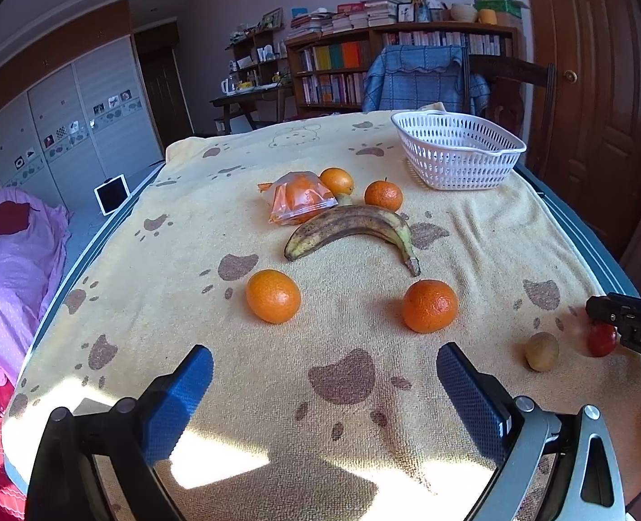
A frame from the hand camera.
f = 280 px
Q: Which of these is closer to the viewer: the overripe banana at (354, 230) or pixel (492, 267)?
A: pixel (492, 267)
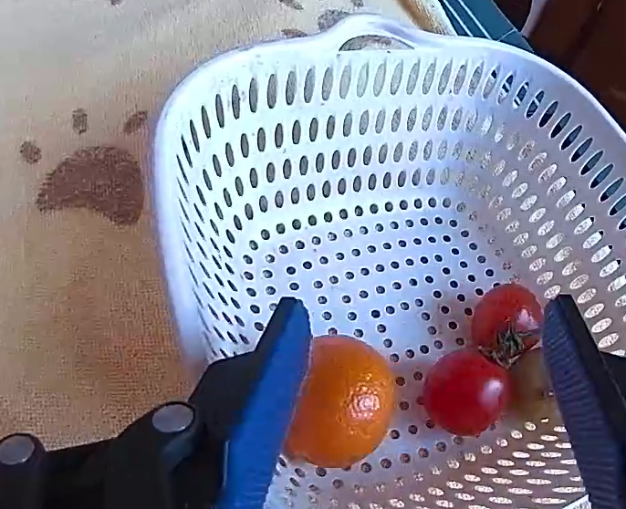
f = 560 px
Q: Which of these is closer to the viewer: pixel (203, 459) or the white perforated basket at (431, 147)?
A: pixel (203, 459)
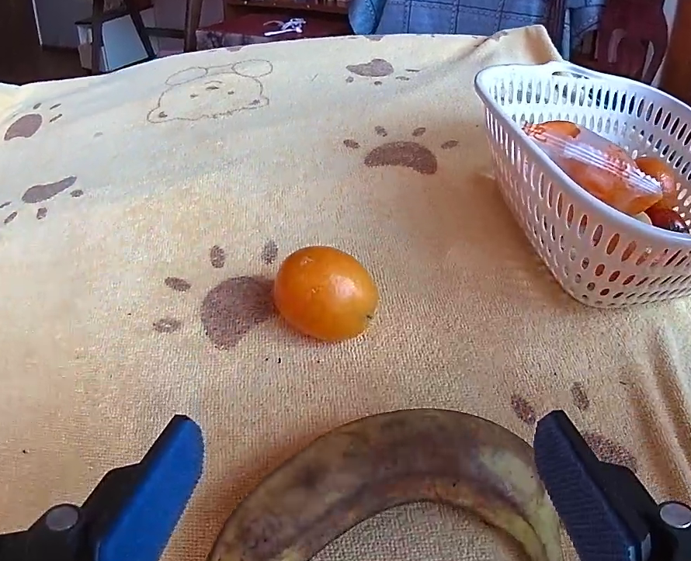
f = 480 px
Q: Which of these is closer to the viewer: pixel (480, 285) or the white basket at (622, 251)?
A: the white basket at (622, 251)
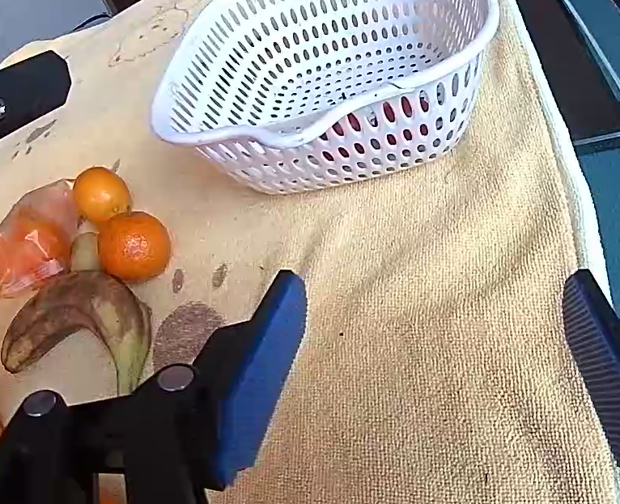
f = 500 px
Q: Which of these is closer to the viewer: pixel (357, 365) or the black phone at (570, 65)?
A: pixel (357, 365)
